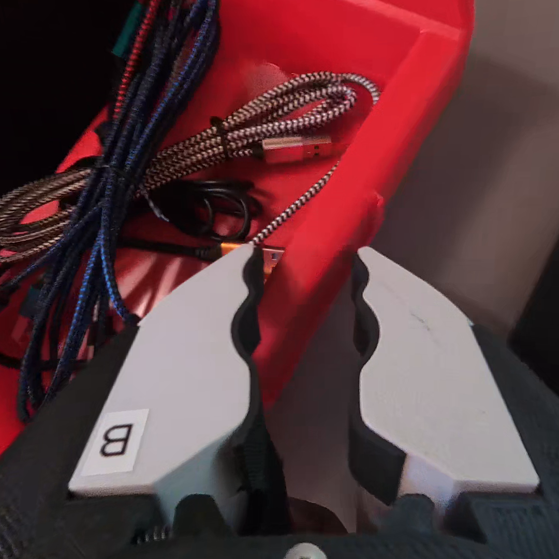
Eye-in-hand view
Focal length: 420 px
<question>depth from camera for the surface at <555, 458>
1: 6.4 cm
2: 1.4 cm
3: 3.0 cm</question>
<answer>1</answer>
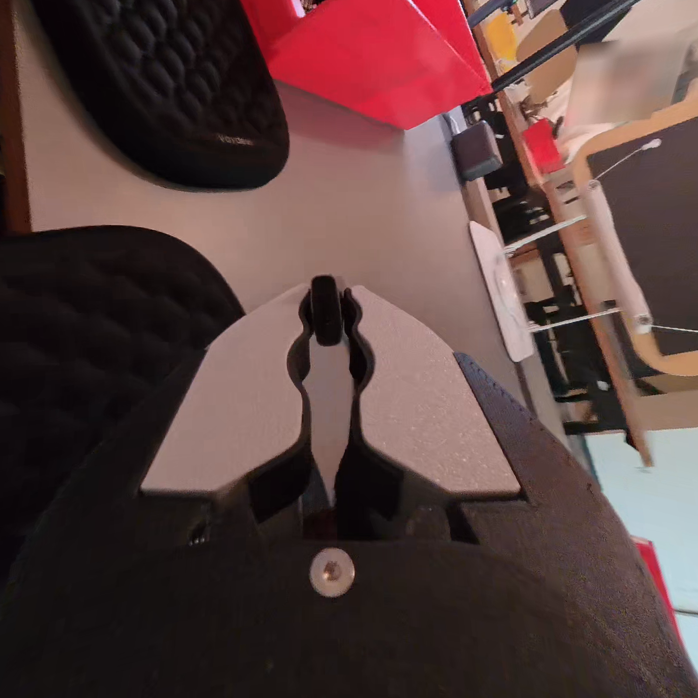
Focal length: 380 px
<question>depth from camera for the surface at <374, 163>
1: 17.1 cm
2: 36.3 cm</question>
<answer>2</answer>
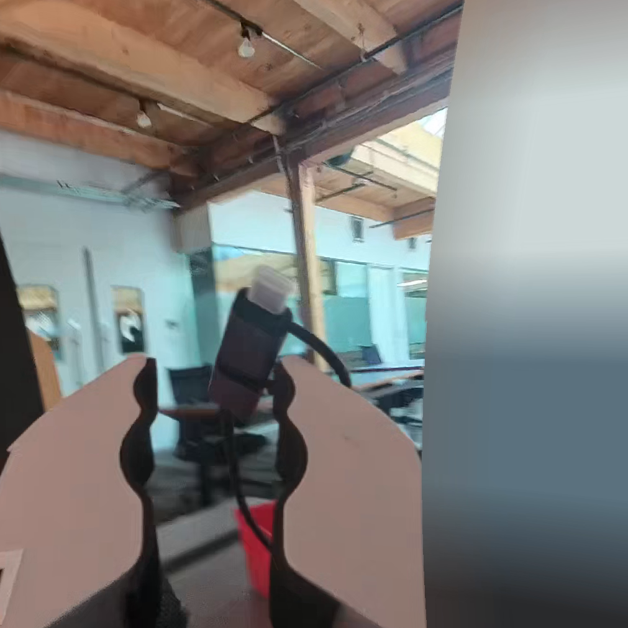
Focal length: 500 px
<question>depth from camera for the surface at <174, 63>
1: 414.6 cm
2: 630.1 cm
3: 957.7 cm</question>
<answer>1</answer>
